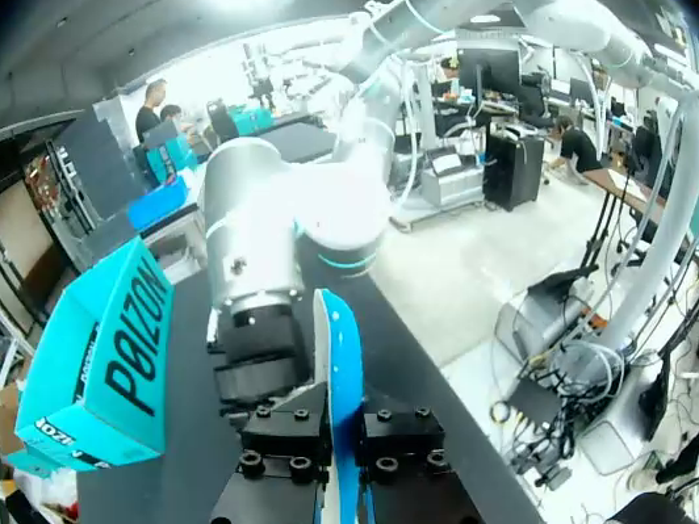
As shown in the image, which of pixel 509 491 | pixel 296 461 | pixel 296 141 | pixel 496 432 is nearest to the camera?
pixel 296 461

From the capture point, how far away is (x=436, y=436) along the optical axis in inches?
2.71

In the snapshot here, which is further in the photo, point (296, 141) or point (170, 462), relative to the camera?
point (296, 141)

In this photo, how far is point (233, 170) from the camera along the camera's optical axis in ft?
0.947

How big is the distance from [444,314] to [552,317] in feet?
1.807

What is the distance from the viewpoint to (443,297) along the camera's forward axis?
1.343 meters

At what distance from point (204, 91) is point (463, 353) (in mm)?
4186

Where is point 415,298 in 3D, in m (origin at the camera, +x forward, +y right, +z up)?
(1.365, 0.335, -0.182)

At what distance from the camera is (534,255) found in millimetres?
1480

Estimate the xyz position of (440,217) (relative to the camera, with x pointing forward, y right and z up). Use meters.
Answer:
(1.916, 0.656, 0.329)

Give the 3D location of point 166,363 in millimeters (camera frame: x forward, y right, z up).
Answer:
(371, -309, -164)

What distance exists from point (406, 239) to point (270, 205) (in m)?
1.546

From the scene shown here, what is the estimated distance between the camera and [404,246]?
67.32 inches

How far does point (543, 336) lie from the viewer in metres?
0.733

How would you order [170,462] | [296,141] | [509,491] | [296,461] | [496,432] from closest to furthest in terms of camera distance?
[296,461]
[509,491]
[170,462]
[496,432]
[296,141]

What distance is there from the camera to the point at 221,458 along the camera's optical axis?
0.246 meters

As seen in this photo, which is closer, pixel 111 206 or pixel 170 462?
pixel 170 462

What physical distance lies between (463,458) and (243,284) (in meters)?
0.288

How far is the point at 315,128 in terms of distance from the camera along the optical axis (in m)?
1.582

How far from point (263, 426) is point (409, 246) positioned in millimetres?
1687

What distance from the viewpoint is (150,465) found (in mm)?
228

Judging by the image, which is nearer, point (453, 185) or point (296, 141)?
point (296, 141)

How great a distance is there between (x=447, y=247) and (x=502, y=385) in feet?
3.173
